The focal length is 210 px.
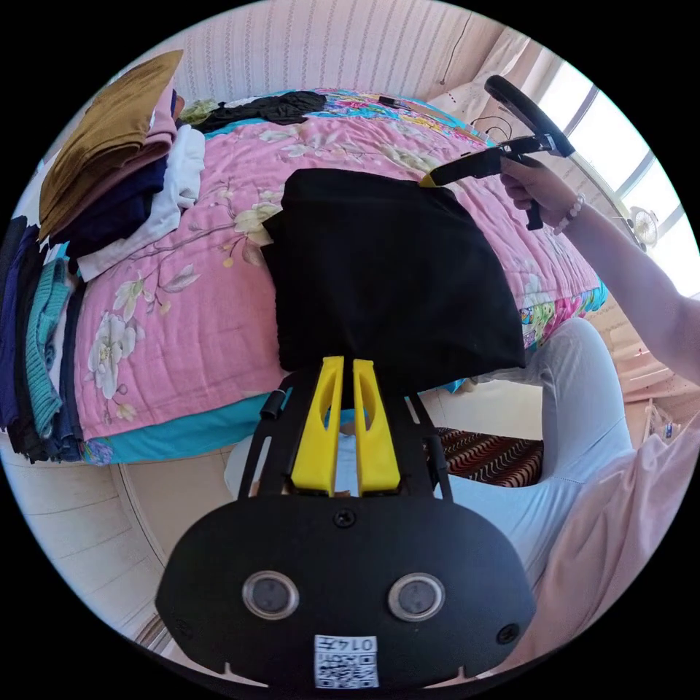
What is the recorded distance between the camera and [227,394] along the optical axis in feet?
0.652

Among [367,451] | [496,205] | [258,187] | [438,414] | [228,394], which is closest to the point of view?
[367,451]

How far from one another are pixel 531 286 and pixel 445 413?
0.585 m

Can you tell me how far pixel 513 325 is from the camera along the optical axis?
0.213 metres

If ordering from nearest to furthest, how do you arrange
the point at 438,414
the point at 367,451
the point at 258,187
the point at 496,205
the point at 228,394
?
the point at 367,451 → the point at 228,394 → the point at 258,187 → the point at 496,205 → the point at 438,414

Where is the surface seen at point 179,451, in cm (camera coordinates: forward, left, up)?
(21.3, 24.8, -13.5)

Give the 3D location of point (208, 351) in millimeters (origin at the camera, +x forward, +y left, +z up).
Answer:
(192, 156, 7)

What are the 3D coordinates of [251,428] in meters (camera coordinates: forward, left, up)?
(0.230, 0.126, -0.089)

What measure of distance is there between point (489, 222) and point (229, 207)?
0.469 meters

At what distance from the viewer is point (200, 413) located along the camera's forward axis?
0.196 metres

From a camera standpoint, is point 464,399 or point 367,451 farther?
point 464,399

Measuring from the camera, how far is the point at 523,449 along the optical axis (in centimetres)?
30.8

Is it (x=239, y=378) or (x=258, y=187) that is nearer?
(x=239, y=378)

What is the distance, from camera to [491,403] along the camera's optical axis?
78.1 cm

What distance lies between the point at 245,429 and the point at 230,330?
0.124 metres

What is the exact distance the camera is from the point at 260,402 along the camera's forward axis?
0.212m

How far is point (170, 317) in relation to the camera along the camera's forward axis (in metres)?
0.187

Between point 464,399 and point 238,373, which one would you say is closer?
point 238,373

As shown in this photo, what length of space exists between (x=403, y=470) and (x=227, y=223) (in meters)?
0.336

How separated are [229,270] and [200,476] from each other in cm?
81.9

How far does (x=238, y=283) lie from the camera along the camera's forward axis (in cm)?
21.0

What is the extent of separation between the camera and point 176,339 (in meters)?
0.185

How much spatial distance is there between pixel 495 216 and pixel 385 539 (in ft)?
1.761
